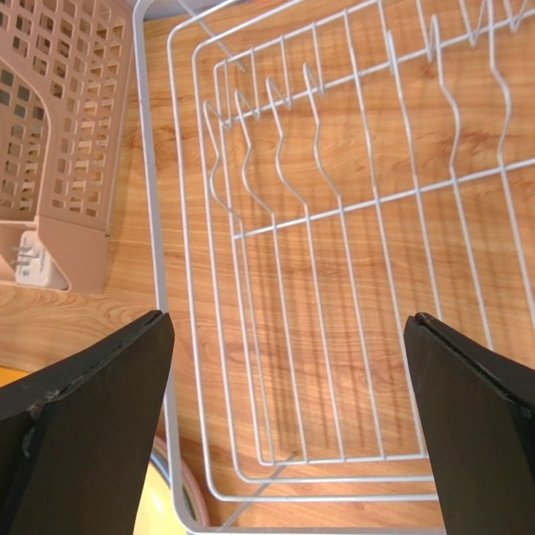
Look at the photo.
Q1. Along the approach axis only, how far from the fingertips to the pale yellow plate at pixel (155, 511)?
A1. Looks like 0.023 m.

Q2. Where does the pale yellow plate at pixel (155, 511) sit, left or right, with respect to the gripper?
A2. Left.

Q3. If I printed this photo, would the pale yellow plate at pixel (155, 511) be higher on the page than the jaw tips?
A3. No.

